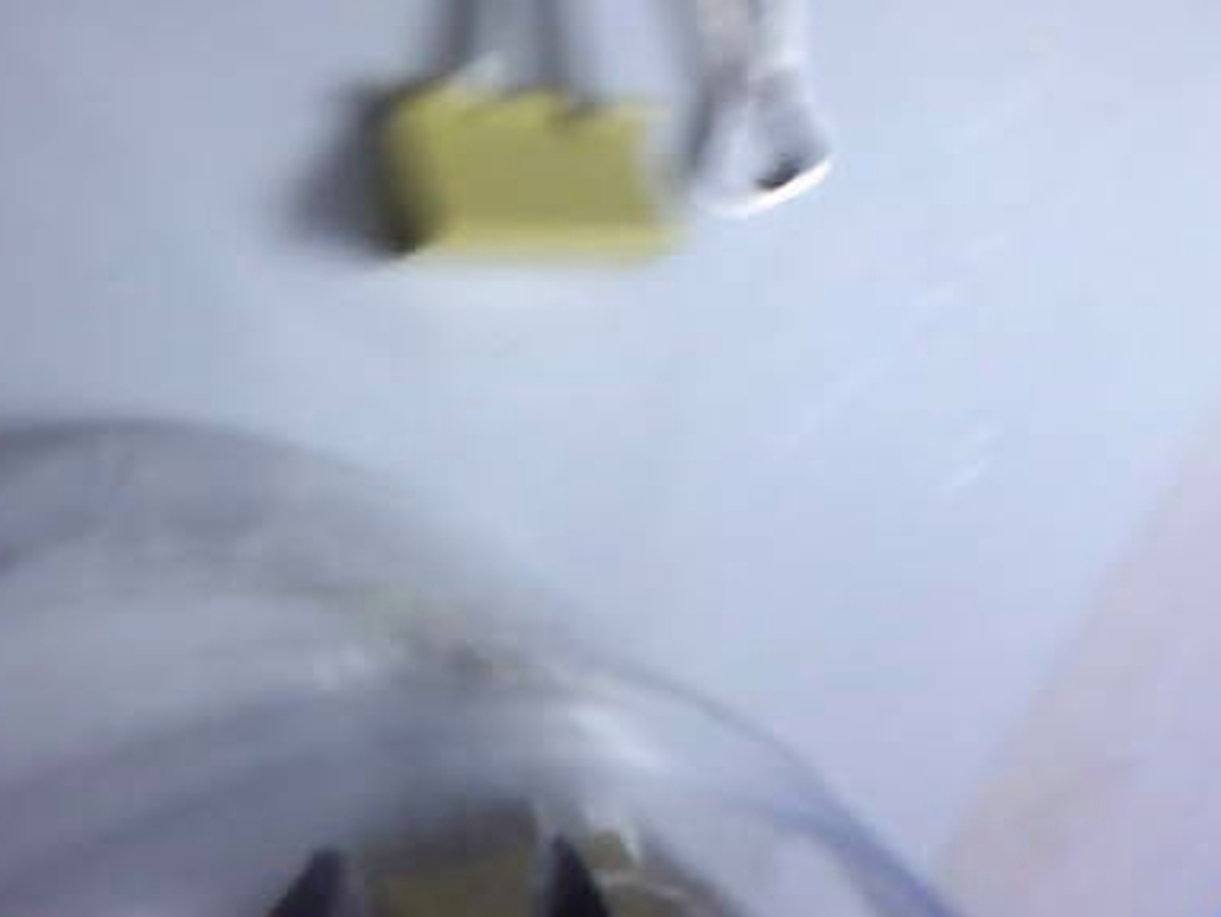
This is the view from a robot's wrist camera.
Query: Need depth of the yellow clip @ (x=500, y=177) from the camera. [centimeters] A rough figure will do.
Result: About 13 cm from the camera.
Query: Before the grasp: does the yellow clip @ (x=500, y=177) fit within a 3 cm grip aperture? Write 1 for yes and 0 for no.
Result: 1
